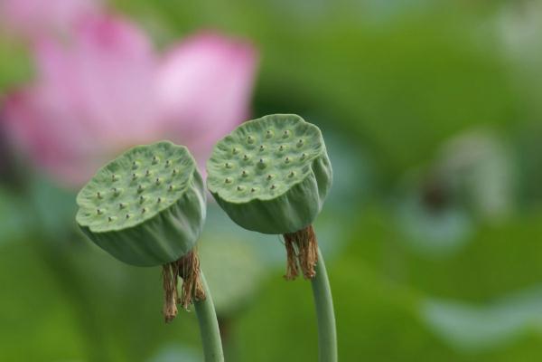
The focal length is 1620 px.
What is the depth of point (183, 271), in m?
1.017
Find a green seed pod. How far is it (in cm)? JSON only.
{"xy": [144, 205], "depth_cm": 100.5}
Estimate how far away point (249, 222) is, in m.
1.005
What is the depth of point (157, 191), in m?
1.015
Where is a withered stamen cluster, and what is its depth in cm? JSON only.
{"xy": [188, 284], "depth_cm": 100.1}
